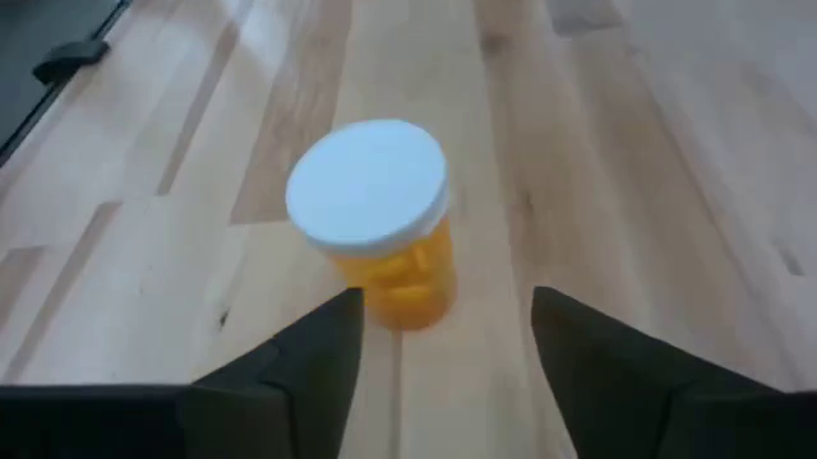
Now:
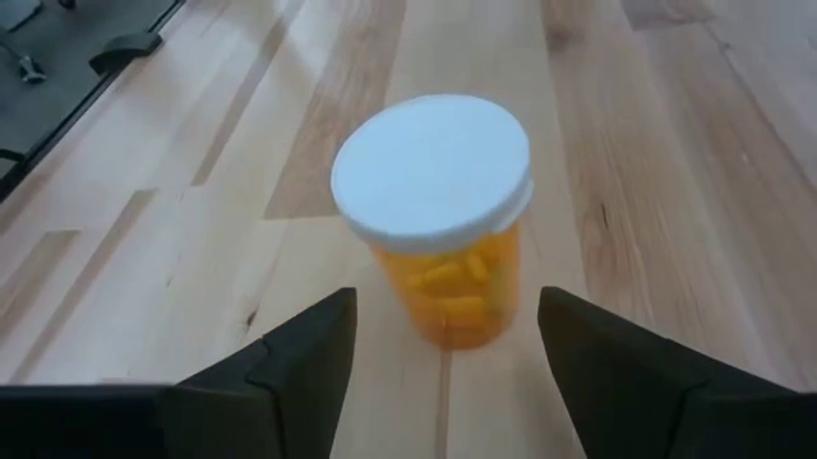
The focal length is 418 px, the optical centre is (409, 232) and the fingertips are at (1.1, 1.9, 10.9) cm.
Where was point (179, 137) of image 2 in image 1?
[138, 147]
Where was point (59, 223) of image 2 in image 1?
[24, 240]
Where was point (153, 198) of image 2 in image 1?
[119, 210]
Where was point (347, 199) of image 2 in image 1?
[300, 215]
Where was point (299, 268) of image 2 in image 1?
[265, 269]
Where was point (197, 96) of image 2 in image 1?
[153, 104]
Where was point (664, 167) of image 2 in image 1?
[579, 164]
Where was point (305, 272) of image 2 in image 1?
[271, 272]
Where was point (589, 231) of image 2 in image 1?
[516, 221]
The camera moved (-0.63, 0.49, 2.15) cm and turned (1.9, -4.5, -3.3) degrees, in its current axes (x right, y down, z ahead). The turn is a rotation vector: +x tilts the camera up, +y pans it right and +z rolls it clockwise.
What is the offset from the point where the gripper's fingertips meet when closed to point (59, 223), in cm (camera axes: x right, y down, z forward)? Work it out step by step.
Same point in image 1: (24, 240)
Lens distortion: small
Without the rotation = (24, 240) rotated by (-1.9, 4.5, 3.3) degrees = (80, 233)
Shift in x = 80 - 59 = 21 px
Pixels from centre = 80 - 409 = -329 px
Depth = (focal length * move right - pixels from centre * move ahead) / shift = (418 * (-0.63) - (-329) * 2.15) / 21 = (-263.34 - (-707.35)) / 21 = 444.01 / 21 = 21.1 cm
Right of the camera ~ -18.0 cm
Down from the camera ~ -0.4 cm
Offset = (right, down, depth) - fingertips = (-18.0, -0.4, 21.1) - (1.1, 1.9, 10.9) = (-19.1, -2.3, 10.2) cm
Between the fingers? no
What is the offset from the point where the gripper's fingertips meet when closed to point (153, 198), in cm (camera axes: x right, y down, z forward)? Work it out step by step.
Same point in image 1: (119, 210)
Lens distortion: small, but the parallax is too slight for a reliable depth
Depth by eye ~ 21.7 cm
Right of the camera ~ -13.5 cm
Down from the camera ~ -1.8 cm
Offset = (right, down, depth) - fingertips = (-13.5, -1.8, 21.7) - (1.1, 1.9, 10.9) = (-14.6, -3.7, 10.8) cm
Between the fingers? no
